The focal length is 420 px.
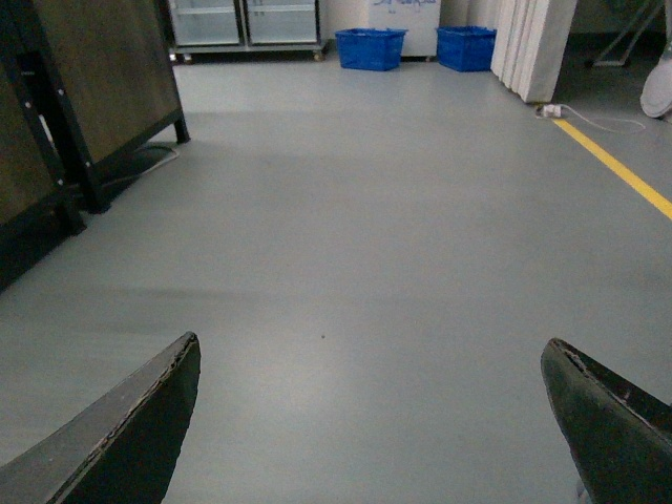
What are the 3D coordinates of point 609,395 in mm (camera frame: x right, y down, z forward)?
(51, 26, 77)

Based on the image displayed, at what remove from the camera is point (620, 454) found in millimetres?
75

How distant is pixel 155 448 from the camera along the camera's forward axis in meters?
0.08

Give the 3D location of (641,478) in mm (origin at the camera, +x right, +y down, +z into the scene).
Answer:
(52, 38, 71)

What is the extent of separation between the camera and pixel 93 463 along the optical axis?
62mm

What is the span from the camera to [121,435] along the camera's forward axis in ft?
0.22

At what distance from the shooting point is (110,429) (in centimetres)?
6.7

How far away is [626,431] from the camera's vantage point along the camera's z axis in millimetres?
74

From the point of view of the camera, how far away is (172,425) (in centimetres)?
8.4

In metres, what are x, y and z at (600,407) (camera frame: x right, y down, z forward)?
(0.051, 0.029, 0.079)

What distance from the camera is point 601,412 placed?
3.12 inches

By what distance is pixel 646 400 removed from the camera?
0.245 ft
